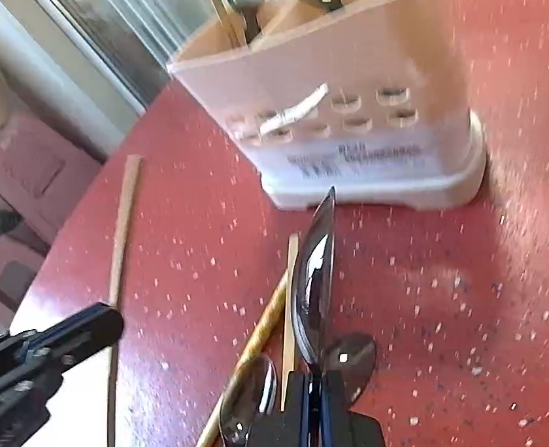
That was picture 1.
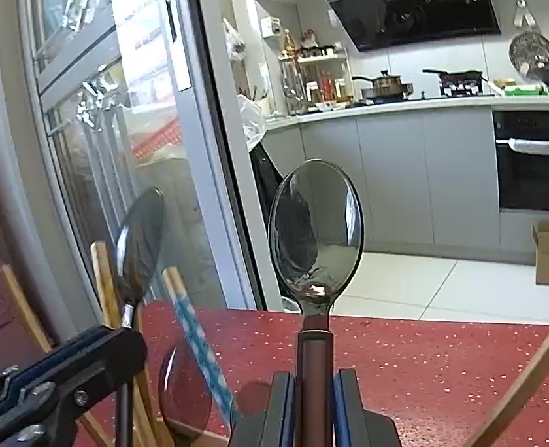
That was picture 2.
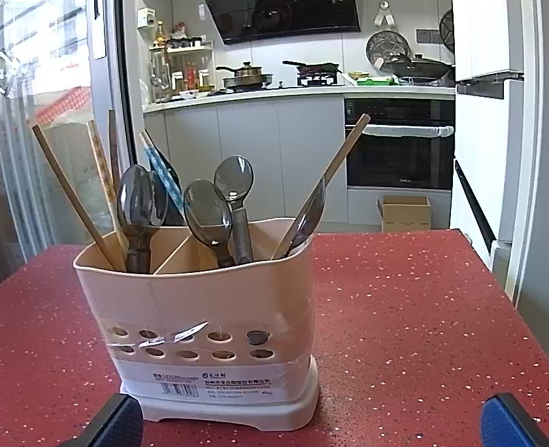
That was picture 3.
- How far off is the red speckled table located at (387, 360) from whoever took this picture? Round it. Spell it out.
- Thirty-two centimetres
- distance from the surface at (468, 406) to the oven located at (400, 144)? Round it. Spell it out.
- One hundred seventy-four centimetres
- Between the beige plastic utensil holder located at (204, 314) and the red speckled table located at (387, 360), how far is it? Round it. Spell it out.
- Eighteen centimetres
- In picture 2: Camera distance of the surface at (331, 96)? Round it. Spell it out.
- Two hundred thirty-nine centimetres
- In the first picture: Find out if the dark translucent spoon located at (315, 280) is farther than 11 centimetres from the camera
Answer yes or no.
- Yes
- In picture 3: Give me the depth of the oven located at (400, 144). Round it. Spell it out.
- One hundred eighty-five centimetres
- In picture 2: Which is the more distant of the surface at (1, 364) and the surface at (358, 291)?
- The surface at (358, 291)
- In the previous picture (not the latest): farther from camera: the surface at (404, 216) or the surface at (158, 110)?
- The surface at (404, 216)
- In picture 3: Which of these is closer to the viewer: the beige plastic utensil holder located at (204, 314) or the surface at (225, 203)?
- The beige plastic utensil holder located at (204, 314)
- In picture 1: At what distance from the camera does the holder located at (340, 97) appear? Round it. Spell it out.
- Nineteen centimetres
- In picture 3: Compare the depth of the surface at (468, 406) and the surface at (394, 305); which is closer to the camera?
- The surface at (468, 406)
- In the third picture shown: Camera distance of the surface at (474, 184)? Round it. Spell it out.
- Eighty-seven centimetres
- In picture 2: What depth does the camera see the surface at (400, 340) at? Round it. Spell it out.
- Forty-three centimetres
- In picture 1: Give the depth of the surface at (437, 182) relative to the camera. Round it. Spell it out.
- Twenty-one centimetres
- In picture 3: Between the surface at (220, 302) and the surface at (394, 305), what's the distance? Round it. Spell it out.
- Twenty-four centimetres
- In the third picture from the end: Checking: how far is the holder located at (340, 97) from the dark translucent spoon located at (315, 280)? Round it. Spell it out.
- Ten centimetres
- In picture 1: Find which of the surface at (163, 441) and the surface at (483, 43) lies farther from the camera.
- The surface at (483, 43)
